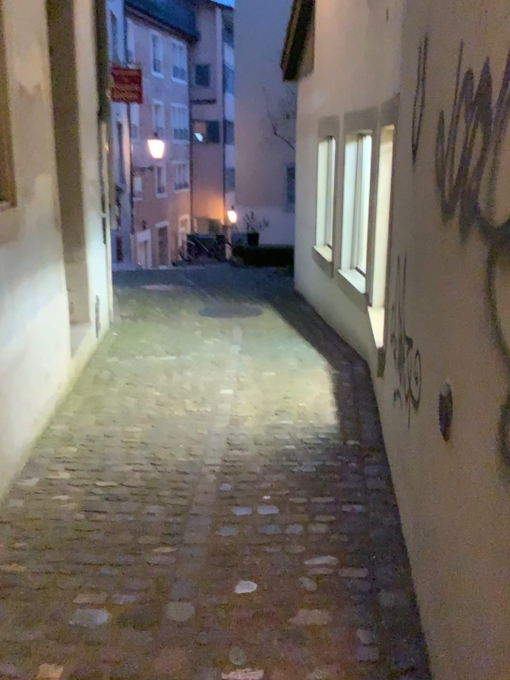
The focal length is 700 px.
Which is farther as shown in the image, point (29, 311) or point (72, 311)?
point (72, 311)

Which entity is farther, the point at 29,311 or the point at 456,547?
the point at 29,311

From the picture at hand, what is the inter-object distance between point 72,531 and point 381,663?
1.22m

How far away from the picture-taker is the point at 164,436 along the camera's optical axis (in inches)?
140

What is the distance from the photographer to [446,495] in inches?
64.4

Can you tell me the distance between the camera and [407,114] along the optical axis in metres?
2.76

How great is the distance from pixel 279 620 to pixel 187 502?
0.87 metres

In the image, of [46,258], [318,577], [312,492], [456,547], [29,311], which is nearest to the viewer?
[456,547]

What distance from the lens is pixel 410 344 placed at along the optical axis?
242cm

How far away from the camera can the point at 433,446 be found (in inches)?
73.3

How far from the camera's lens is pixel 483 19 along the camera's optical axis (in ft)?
4.49

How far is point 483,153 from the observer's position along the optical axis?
1346 mm

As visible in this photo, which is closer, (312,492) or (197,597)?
(197,597)

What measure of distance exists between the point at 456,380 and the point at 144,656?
109cm

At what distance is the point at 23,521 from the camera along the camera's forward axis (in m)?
2.60

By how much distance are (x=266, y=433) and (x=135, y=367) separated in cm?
152

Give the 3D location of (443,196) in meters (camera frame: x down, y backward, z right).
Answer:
(-0.37, -1.80, 0.49)

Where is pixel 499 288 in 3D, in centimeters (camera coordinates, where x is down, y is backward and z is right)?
(-9, -118, 42)

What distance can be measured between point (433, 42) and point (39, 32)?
2.49 meters

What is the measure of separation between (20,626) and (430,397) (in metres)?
1.32

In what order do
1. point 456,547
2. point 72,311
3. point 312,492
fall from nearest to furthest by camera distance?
point 456,547 → point 312,492 → point 72,311

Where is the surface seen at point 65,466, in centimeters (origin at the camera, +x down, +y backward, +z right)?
(56, -312, -84)

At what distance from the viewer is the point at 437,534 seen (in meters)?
1.76
